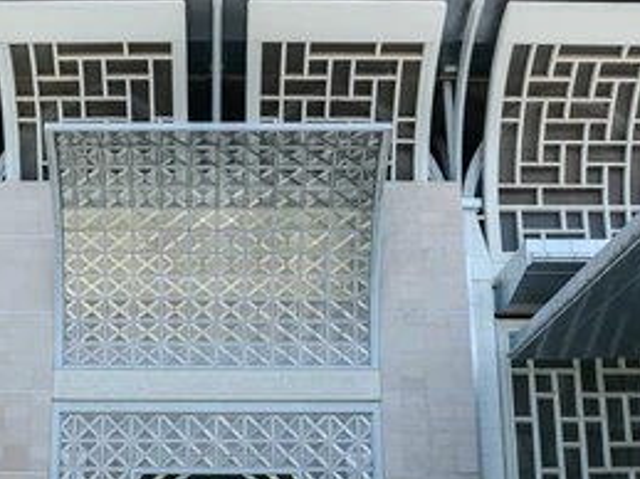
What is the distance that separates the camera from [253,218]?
36.0m

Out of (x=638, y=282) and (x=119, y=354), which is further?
(x=119, y=354)

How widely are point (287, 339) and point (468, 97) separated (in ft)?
39.4

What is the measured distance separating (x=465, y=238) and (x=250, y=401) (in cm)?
913

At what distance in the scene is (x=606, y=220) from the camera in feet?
129

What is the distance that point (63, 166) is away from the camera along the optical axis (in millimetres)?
34460

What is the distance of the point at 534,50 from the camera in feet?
126

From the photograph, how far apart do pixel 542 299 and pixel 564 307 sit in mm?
5935

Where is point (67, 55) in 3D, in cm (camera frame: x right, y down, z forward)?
(-816, -596, 3676)

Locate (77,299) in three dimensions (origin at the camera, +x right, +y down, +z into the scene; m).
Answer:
(-7.69, 1.92, 35.80)

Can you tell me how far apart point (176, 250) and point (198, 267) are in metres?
0.89

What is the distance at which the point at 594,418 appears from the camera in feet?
124

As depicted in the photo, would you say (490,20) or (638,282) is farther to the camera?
(490,20)

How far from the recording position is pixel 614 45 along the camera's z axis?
38221 mm

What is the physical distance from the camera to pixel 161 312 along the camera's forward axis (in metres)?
35.8

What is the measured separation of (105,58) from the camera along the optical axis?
3686 cm

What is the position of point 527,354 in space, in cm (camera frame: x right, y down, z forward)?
(655, 367, 3692)

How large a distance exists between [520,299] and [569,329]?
372cm

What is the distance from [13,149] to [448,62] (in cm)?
1501

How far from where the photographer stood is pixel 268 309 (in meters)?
36.1
